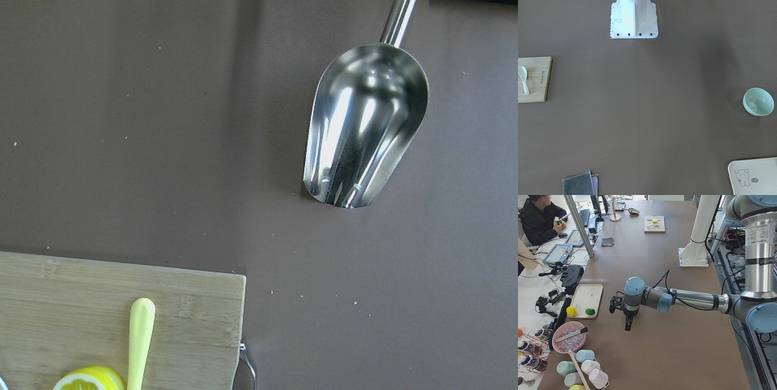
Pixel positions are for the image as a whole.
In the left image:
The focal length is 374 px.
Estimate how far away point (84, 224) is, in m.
0.37
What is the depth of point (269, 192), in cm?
36.6
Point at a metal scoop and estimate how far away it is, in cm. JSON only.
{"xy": [363, 126], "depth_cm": 33.8}
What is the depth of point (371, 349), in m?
0.36
